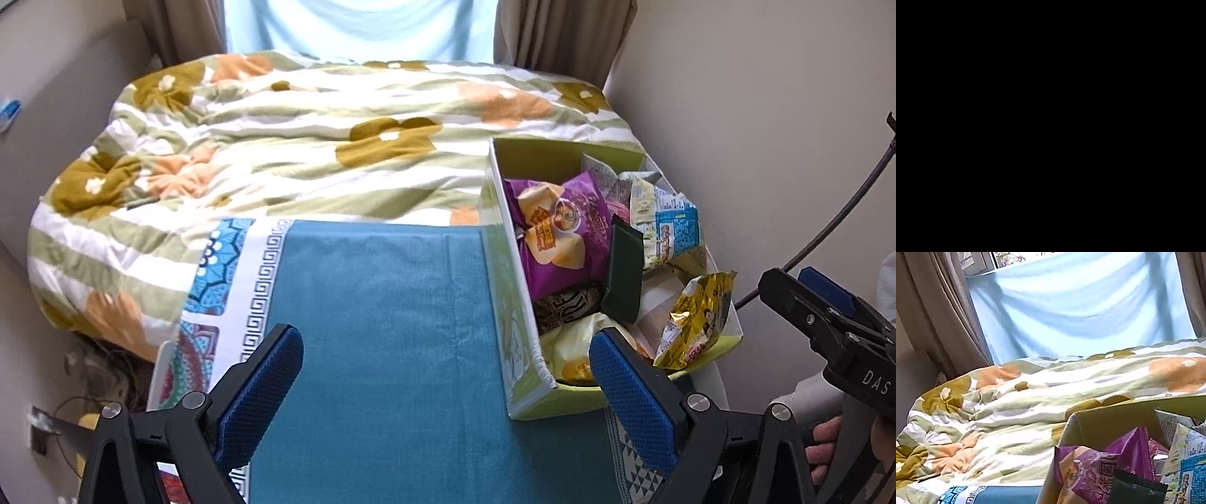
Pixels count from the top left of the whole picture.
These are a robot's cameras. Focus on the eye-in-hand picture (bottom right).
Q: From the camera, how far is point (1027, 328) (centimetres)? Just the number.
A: 169.2
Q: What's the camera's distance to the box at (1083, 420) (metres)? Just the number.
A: 0.402
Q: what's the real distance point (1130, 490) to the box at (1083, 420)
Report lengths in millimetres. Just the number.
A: 185
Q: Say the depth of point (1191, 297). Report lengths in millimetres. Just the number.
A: 1163
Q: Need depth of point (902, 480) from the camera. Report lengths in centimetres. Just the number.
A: 102.4
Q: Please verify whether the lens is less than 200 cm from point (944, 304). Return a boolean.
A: True
